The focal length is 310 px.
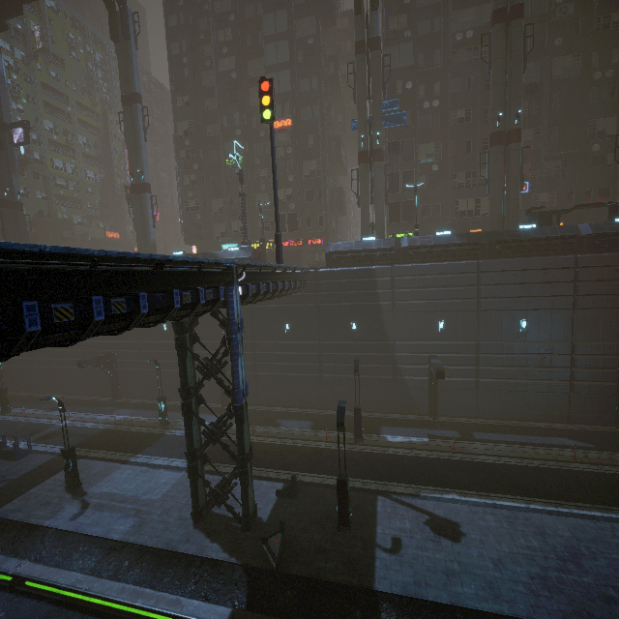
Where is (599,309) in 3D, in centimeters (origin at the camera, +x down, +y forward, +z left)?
(-3, 2106, -1971)

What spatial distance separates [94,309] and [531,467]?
73.1 ft

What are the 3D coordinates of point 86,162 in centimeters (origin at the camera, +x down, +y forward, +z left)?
(-2824, 5966, 4297)

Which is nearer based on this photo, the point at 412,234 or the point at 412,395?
the point at 412,395

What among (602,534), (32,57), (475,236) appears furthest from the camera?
(32,57)

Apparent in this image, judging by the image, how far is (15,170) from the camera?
37531 millimetres

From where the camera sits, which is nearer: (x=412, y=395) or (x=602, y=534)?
(x=602, y=534)

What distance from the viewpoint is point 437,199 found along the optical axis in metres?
32.7

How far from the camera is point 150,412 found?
2775 cm

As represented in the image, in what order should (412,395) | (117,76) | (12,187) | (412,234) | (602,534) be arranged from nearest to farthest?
(602,534) < (412,395) < (412,234) < (12,187) < (117,76)

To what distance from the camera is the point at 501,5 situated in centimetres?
2381

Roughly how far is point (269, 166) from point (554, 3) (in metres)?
30.7

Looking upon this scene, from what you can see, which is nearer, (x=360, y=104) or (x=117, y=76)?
(x=360, y=104)

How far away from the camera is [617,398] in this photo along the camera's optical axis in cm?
2105

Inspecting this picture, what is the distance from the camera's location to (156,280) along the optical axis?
8469mm

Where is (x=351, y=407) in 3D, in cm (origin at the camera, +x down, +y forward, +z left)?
(826, 2603, -354)

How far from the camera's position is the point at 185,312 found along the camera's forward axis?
412 inches

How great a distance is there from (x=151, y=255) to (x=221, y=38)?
4046 centimetres

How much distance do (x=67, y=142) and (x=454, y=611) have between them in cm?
7660

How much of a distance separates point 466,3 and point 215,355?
134ft

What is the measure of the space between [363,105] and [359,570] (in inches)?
1251

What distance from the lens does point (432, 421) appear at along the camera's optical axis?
23.6 meters

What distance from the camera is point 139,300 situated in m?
8.01
